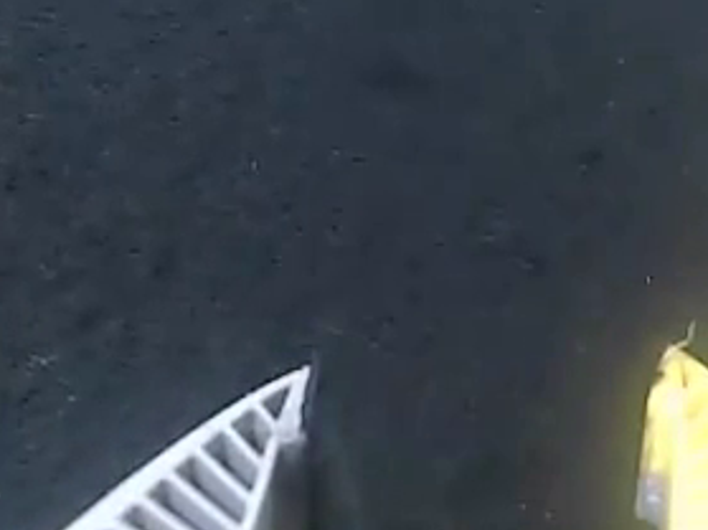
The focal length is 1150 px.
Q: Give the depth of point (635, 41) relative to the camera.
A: 29.7 cm
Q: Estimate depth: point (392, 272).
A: 24.0 cm
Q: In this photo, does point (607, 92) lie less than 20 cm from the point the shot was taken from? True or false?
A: false
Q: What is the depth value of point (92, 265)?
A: 23.7 cm
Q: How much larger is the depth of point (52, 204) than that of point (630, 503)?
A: 3.9 cm
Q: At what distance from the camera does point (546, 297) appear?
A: 23.8 cm
